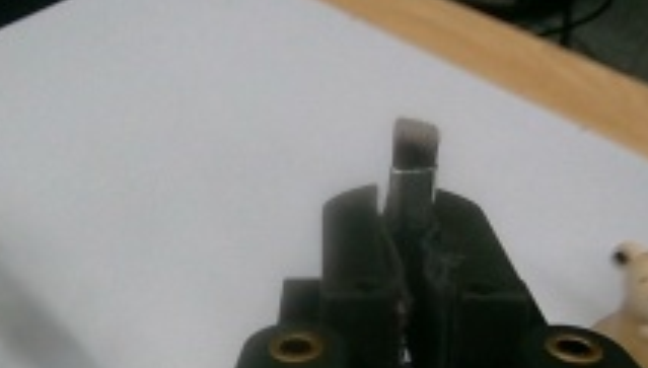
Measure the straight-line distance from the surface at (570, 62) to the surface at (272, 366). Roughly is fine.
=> About 49cm.
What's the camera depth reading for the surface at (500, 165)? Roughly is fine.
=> About 40cm.
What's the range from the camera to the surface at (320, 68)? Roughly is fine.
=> About 47cm.
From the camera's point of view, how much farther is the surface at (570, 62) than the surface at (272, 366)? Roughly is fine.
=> About 44cm.
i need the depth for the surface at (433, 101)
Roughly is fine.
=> About 44cm.
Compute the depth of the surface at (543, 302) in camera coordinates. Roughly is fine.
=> About 33cm.
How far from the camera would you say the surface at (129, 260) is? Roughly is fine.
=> About 36cm.
